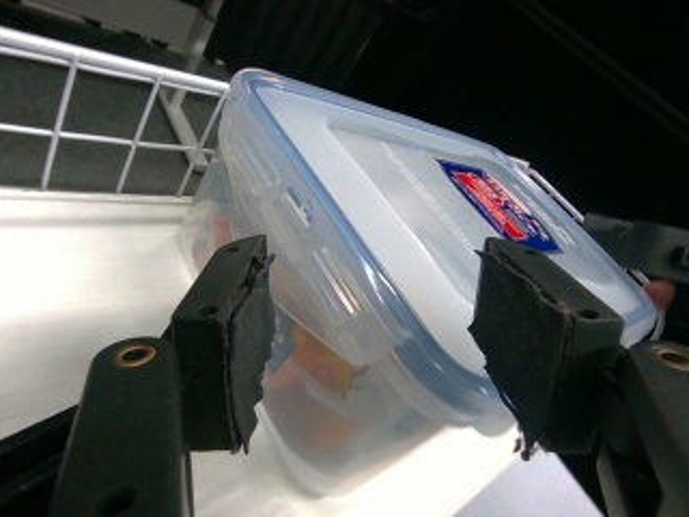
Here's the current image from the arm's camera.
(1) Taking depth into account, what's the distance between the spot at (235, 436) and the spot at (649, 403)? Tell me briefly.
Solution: Around 6.4 centimeters.
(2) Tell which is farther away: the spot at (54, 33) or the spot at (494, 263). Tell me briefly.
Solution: the spot at (54, 33)
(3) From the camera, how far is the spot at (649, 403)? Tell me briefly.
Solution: 6.4 centimeters or so.
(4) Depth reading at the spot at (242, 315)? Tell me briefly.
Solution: I'd estimate 8.3 centimeters.
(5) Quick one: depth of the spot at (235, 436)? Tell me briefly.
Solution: It's about 8.2 centimeters away.
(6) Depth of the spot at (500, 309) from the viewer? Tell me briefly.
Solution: Estimated at 9.8 centimeters.
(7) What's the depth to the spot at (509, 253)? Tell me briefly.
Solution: 10.1 centimeters, roughly.
